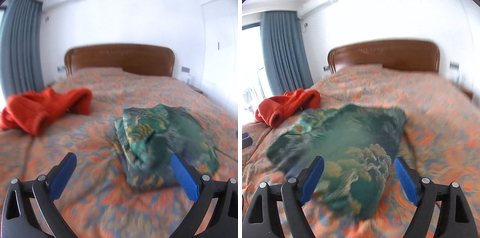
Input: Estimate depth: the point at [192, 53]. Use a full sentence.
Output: Looking through the camera, the point at [192, 53] is about 56.5 in away.
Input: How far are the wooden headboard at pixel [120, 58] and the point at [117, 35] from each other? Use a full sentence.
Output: The segment joining the wooden headboard at pixel [120, 58] and the point at [117, 35] has a length of 14.9 in.
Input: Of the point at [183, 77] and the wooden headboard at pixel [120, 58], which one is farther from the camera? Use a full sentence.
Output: From the camera's viewpoint, the farther of the wooden headboard at pixel [120, 58] and the point at [183, 77] is the point at [183, 77].
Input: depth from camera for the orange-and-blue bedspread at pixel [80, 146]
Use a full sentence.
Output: From the lens, the orange-and-blue bedspread at pixel [80, 146] is about 12.6 in away.
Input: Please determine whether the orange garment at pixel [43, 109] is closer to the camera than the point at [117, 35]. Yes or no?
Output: Yes.
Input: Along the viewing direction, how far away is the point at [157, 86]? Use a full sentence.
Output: The z-distance from the camera to the point at [157, 86] is 40.8 in.
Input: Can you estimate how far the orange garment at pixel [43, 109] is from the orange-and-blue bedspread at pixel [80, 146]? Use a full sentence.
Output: The Euclidean distance from the orange-and-blue bedspread at pixel [80, 146] to the orange garment at pixel [43, 109] measures 10.1 in.
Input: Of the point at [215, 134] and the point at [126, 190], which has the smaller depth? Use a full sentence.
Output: Looking at the point at [215, 134] and the point at [126, 190], what sits nearer the lens is the point at [126, 190].
